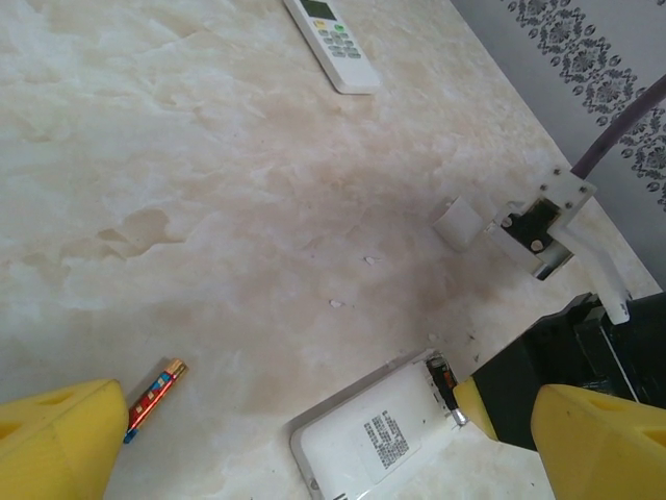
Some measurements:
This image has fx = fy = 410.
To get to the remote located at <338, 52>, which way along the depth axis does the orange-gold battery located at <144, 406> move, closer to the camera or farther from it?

Farther.

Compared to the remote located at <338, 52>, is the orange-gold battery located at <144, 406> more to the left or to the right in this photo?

Left.

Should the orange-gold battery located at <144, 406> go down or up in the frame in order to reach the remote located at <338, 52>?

Up.

